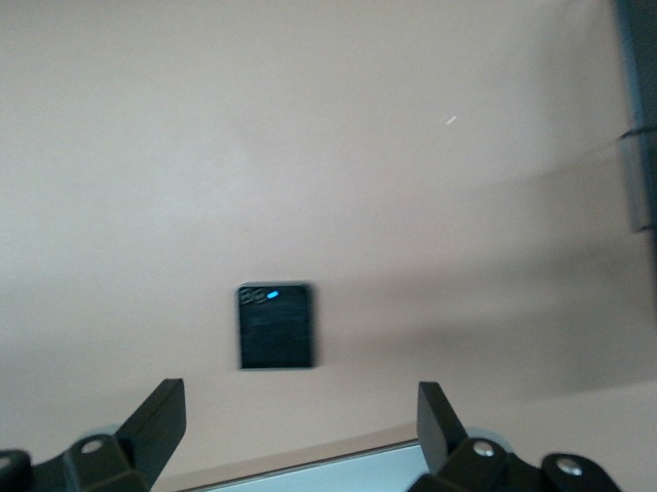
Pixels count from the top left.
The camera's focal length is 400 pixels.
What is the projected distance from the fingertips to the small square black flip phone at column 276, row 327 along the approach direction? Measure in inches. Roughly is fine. 9 inches
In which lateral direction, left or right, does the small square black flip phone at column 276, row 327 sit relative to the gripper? left
